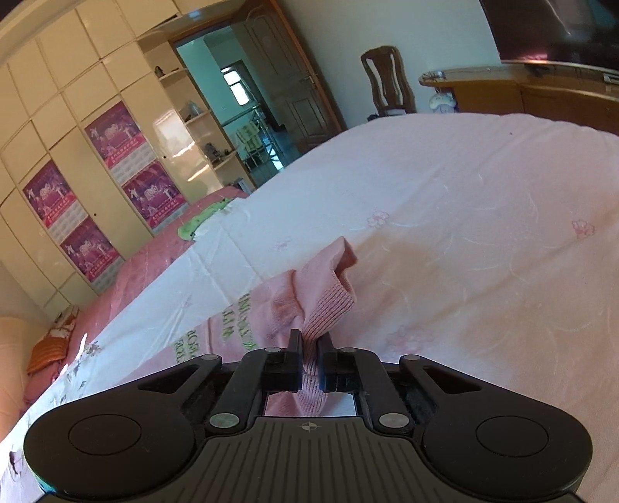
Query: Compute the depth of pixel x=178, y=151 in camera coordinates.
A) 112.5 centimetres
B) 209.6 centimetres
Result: B
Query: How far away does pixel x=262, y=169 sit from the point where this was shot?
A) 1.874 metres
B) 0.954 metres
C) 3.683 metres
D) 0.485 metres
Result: C
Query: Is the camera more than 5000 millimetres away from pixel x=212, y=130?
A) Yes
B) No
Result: B
